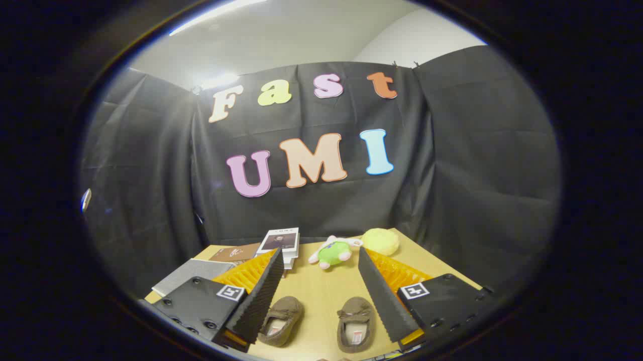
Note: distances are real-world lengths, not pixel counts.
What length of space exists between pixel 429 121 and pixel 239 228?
4.903 feet

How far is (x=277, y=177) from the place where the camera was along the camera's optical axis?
99.9cm

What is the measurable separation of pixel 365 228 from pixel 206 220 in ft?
3.654

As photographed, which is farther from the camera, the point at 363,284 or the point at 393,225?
the point at 393,225

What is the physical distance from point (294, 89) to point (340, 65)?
41.3cm

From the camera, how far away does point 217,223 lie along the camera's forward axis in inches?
38.73

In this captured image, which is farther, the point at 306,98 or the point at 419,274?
the point at 306,98

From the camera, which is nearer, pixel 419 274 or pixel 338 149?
pixel 419 274

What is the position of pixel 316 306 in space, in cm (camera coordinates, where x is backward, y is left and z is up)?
(-36.7, 2.7, -41.0)

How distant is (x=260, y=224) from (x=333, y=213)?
501 mm

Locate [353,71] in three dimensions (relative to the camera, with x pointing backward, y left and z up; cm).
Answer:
(-88.0, -19.7, 94.3)

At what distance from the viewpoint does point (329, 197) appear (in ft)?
3.280

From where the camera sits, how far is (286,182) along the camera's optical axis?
0.999m

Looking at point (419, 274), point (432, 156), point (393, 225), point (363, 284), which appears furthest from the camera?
point (393, 225)

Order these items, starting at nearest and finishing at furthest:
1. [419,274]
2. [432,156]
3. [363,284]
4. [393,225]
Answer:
[419,274] → [363,284] → [432,156] → [393,225]

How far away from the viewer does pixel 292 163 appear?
987 mm

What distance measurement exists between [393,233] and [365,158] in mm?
539

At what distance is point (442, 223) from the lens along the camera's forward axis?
0.761 metres

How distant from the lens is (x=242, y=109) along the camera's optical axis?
93.5 centimetres

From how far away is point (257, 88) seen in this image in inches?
36.05

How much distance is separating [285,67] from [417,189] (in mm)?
1359

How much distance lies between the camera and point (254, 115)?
37.09 inches

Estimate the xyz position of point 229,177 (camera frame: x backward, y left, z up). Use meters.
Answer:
(-0.985, 0.655, 0.075)
